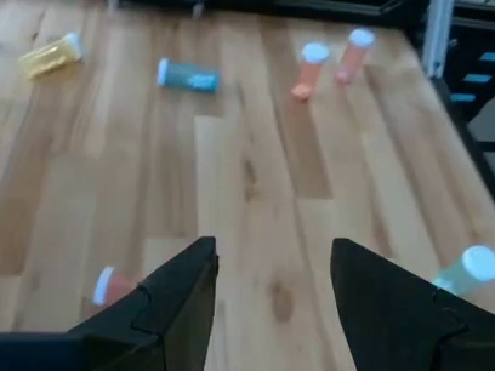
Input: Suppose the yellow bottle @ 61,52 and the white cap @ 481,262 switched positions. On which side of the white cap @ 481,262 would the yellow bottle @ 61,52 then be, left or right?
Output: Right.
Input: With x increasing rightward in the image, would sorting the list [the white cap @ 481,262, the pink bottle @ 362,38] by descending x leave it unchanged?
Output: Yes.
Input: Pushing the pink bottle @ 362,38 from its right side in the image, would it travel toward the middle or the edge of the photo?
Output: The middle.
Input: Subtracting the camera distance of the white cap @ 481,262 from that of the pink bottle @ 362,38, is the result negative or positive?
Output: Positive.
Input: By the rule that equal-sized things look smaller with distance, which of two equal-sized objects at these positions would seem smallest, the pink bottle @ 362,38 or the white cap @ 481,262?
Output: The pink bottle.
